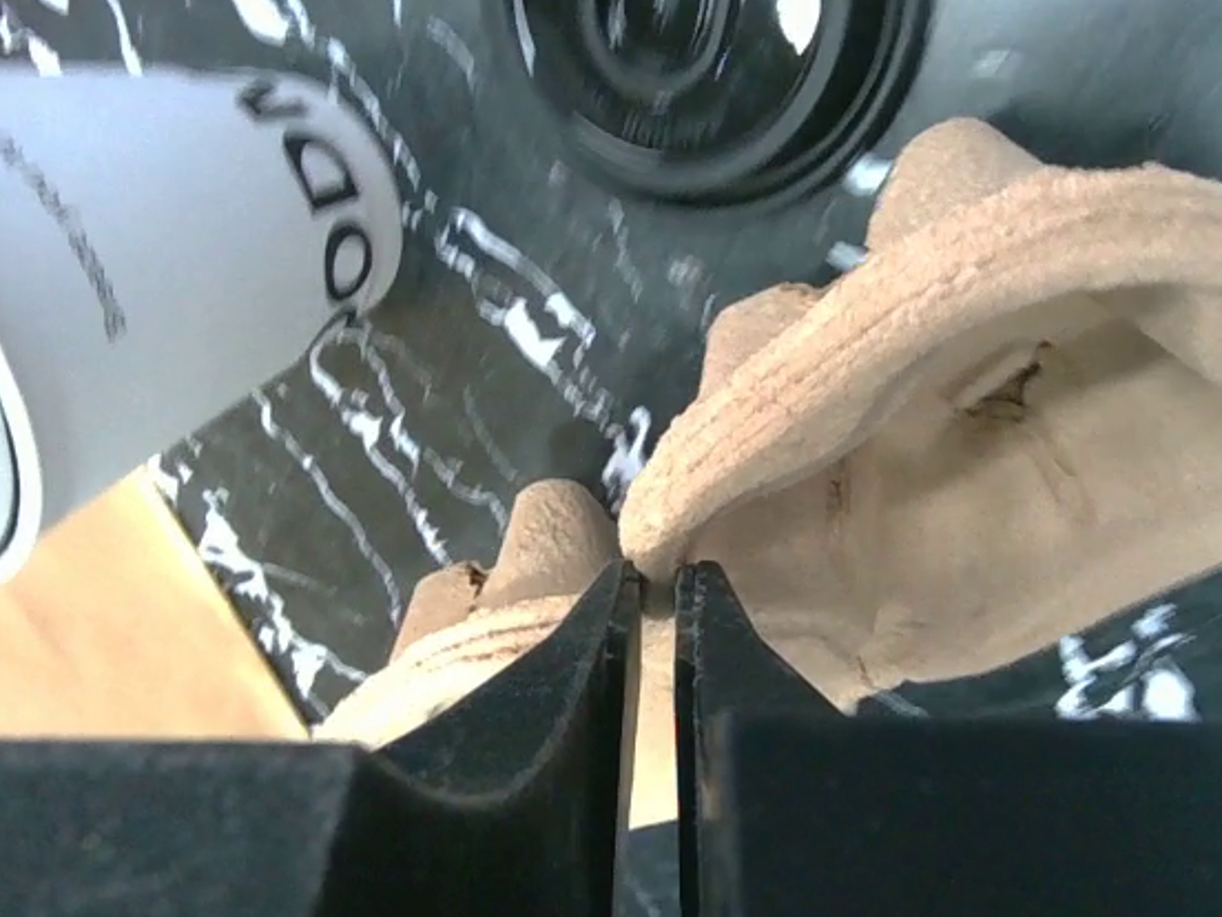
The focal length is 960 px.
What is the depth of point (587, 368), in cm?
23.2
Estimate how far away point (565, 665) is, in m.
0.100
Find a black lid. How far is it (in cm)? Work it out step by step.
Pixel: (716, 38)
Edges: (523, 64), (913, 64)
Apparent size = 913 - 523 = 390 px
True size: about 7.3 cm
Depth = focal length * true size / apparent size = 960 * 7.3 / 390 = 18.0 cm
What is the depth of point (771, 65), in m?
0.169
